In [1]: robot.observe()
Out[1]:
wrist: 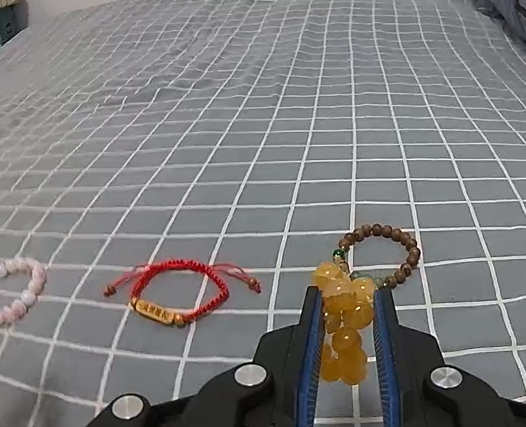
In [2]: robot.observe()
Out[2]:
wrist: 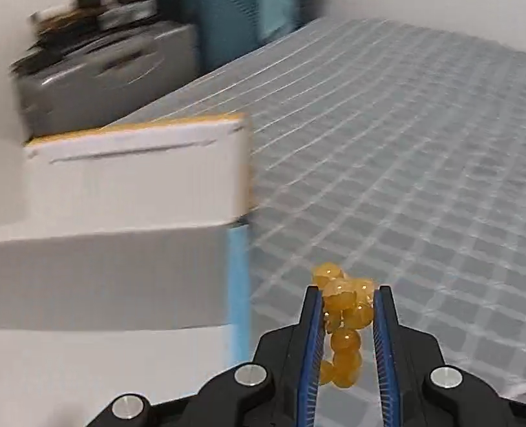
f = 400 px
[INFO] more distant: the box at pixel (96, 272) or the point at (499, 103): the point at (499, 103)
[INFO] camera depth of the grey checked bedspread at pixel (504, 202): 481 mm
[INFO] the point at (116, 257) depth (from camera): 308 mm
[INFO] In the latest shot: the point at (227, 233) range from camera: 294 mm
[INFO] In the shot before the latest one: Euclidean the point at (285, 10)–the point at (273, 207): 697 mm
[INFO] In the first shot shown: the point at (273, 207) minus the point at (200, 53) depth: -395 mm
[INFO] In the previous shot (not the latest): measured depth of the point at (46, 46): 919 mm
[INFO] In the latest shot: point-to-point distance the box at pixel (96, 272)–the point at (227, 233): 125 mm
